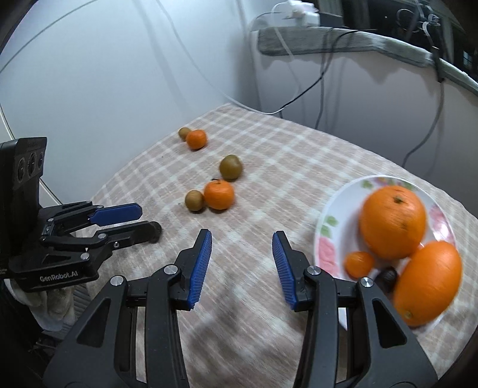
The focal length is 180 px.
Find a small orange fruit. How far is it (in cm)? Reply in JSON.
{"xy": [218, 192], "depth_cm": 20.7}
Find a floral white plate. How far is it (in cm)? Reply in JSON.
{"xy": [337, 236], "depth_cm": 14.7}
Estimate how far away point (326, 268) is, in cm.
12.3
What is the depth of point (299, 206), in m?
0.203
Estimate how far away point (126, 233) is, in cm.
12.5
